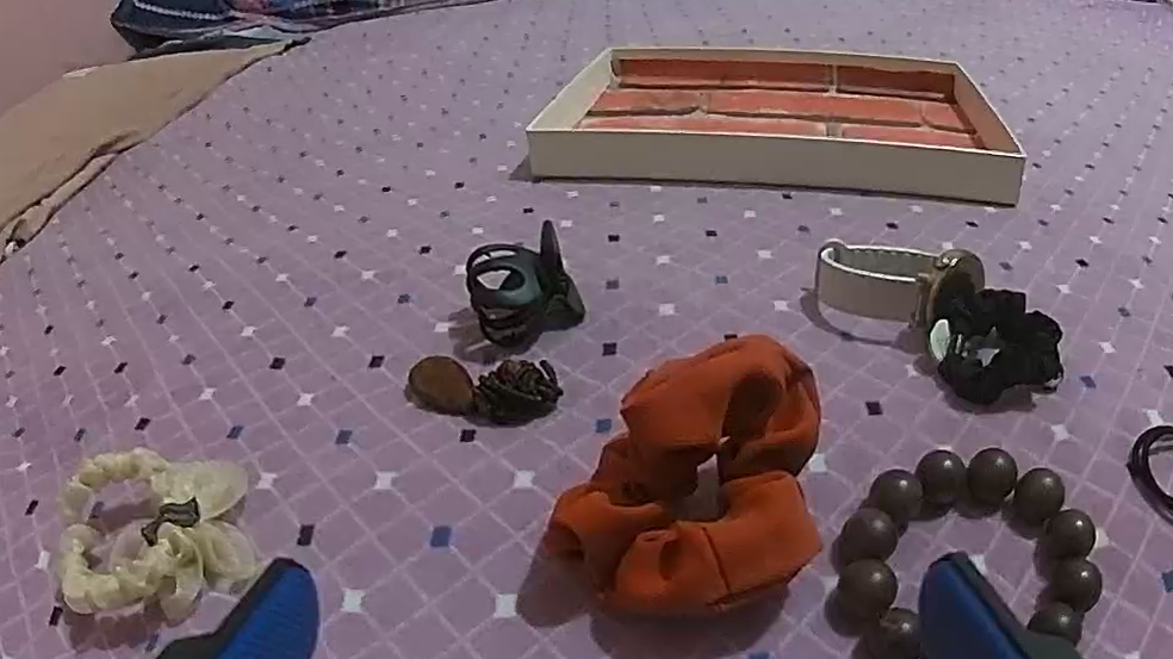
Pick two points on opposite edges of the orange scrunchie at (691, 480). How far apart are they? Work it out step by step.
Actual span ≈ 7.5 cm
Opposite edges: (681, 358), (681, 617)
Apparent span = 617 − 358 = 259 px
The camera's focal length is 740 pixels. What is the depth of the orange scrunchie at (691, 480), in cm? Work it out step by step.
Distance = focal length × actual span / apparent span = 740 × 7.5 / 259 = 21.4 cm
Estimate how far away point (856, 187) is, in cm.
44.3
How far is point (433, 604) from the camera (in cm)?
22.7
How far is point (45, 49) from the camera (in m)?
0.928
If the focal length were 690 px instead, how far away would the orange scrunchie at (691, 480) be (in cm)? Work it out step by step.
Distance = focal length × actual span / apparent span = 690 × 7.5 / 259 = 20.0 cm
